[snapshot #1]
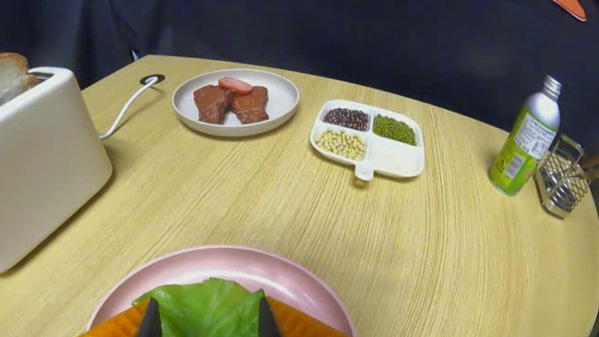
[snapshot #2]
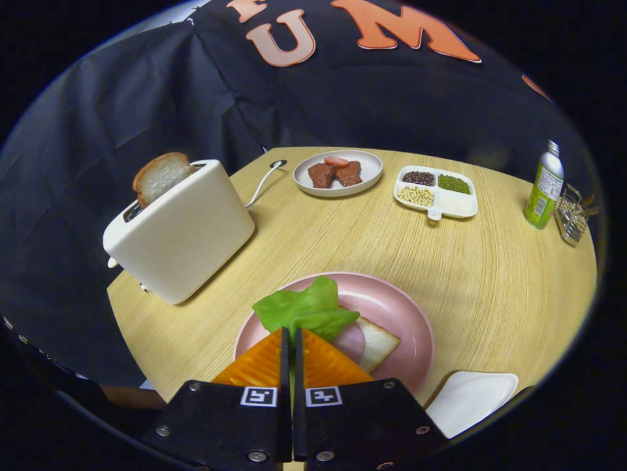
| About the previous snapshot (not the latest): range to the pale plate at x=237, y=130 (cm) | 38.9 |
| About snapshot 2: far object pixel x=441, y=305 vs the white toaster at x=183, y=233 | white toaster at x=183, y=233 |
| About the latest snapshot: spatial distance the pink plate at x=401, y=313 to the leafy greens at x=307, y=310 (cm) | 11.3 |
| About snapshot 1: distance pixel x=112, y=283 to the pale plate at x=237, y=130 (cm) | 26.3 |
